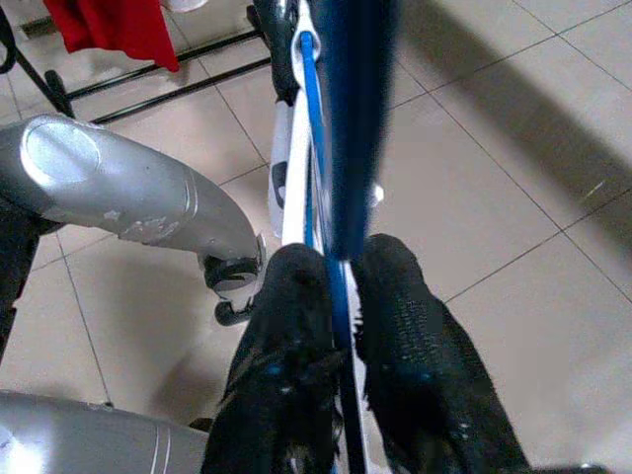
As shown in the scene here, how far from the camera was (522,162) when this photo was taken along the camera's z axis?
111.8 cm

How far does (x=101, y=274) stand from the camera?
0.97 metres

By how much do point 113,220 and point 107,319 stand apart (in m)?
0.65

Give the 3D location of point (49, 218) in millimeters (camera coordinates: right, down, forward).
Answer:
(-234, -13, 346)

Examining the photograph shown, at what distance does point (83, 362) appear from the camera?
87.5 cm

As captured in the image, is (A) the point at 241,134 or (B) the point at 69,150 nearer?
(B) the point at 69,150

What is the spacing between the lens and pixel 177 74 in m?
1.29

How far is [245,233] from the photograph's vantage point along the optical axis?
59.6 cm

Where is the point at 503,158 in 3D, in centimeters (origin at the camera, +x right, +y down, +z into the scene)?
(52.5, -21.1, 112.5)

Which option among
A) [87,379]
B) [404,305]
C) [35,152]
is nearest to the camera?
[404,305]

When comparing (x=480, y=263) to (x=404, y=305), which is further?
(x=480, y=263)

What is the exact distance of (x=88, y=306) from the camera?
93.1 cm

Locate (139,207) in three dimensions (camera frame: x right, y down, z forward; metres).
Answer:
(-0.175, -0.025, 0.390)

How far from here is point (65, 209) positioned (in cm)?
34.1

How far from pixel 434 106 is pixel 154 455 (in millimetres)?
1170

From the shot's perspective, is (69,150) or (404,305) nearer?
(404,305)

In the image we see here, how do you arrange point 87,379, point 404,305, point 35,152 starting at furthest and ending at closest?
point 87,379 → point 35,152 → point 404,305

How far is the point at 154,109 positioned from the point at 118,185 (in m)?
0.98

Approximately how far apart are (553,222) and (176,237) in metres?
0.96

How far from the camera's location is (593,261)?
38.39 inches

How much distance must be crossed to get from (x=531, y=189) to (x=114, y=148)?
1.05 metres

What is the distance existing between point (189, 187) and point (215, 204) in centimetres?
5.4

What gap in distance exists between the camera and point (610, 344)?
2.887 feet
